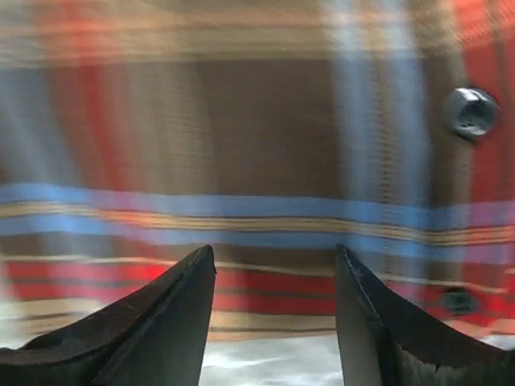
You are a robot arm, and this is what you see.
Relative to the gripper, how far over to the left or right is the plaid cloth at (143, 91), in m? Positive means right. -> -0.047
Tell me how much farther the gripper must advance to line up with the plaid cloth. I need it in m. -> 0.055
